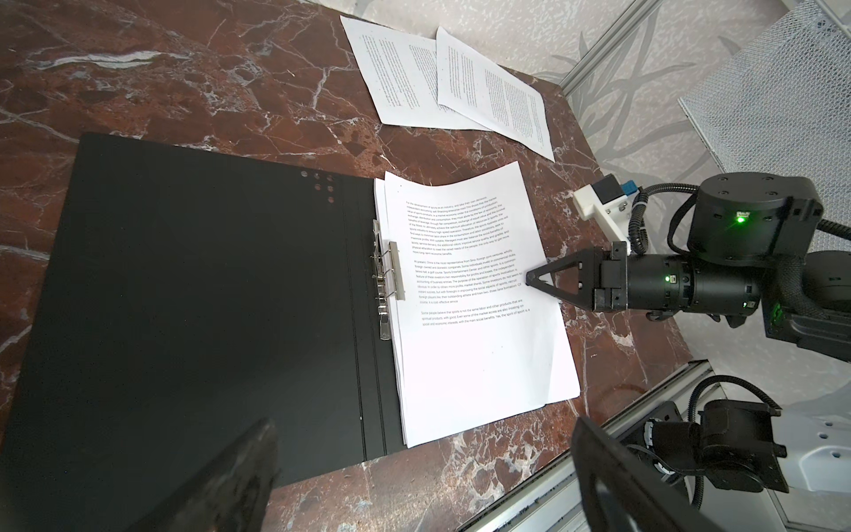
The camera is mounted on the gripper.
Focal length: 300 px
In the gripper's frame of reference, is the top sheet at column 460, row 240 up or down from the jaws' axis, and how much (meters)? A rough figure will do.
Down 0.08m
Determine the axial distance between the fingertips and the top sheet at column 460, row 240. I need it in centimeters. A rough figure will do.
34cm
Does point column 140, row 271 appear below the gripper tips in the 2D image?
No
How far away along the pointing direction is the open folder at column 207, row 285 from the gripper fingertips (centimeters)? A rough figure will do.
18cm
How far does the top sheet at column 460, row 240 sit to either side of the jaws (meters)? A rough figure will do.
Right 0.06m
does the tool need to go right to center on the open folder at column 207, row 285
No
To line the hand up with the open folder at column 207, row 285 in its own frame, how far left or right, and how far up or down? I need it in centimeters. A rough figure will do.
Left 20cm, down 5cm
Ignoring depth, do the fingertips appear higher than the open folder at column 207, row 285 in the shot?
No
